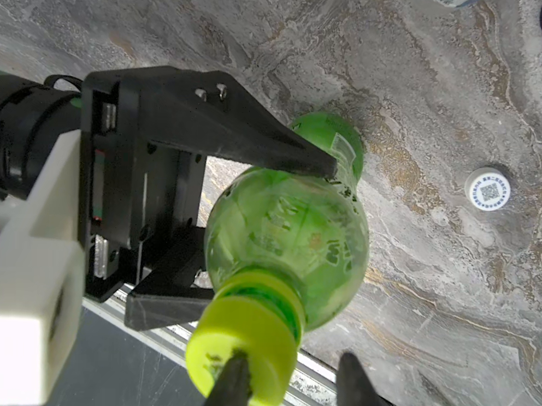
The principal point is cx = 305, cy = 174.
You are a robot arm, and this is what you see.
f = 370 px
Query: Estimate the position of the green bottle with respect to the gripper's fingertips: three numbers x, y, z in inches, camera axes x forward, y left, z up.
Result: (1.4, 0.1, 1.1)
